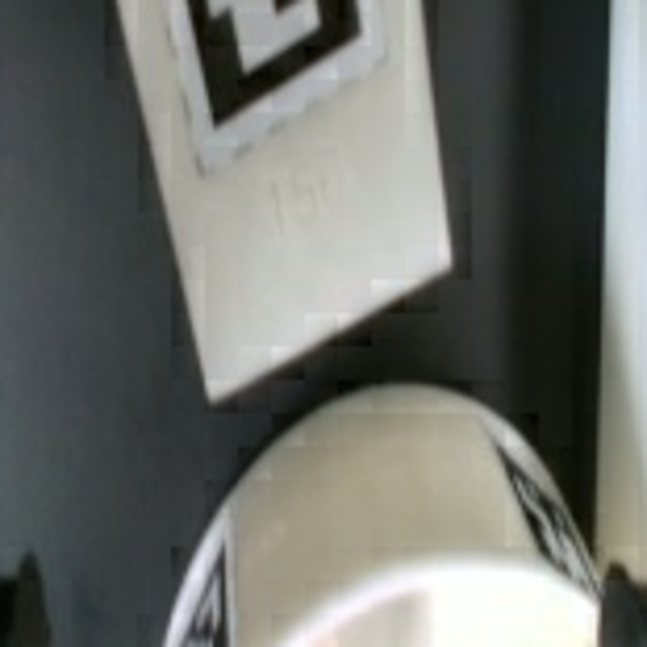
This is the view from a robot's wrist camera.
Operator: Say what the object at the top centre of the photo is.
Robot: A pale, straight-edged piece with a black-and-white tag
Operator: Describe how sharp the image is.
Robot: Blurry and low resolution
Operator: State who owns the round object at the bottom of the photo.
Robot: Can't tell from the photo
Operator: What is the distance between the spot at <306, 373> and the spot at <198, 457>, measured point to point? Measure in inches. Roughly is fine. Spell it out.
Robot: one inch
